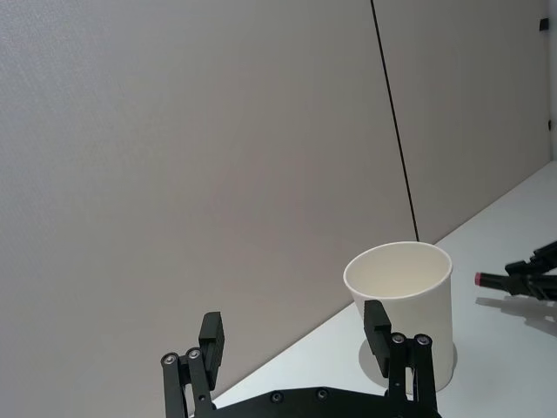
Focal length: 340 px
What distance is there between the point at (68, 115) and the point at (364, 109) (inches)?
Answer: 11.5
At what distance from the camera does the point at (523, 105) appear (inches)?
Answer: 21.7
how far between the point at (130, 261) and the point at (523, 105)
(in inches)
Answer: 24.5
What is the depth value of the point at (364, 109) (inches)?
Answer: 15.4
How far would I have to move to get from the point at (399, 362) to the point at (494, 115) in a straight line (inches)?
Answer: 20.5
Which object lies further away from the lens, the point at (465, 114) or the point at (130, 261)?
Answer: point at (465, 114)
